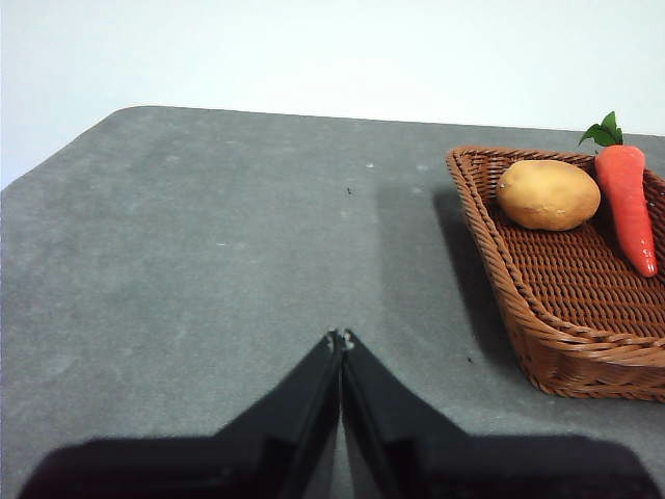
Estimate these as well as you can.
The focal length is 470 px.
Q1. In terms of distance to the camera, which is greater: the surface at column 356, row 153 or the surface at column 515, row 421?
A1. the surface at column 356, row 153

Q2. How far away from the viewer does the surface at column 382, row 258 sit?
A2. 0.387 m

Q3. Straight-line distance, the surface at column 37, row 66 to the surface at column 494, row 114?
A3. 0.672 m

Q4. Of the two, the surface at column 458, row 273 and the surface at column 494, row 114, which one is farther back?
A4. the surface at column 494, row 114

Q5. What's the distance between the surface at column 460, row 293 and the surface at column 356, row 153?
A5. 0.298 m

Q6. What depth does the camera see the surface at column 460, row 293 at?
A6. 0.352 m

Q7. Looking at this photo, what's the depth of the surface at column 37, row 66?
A7. 0.683 m

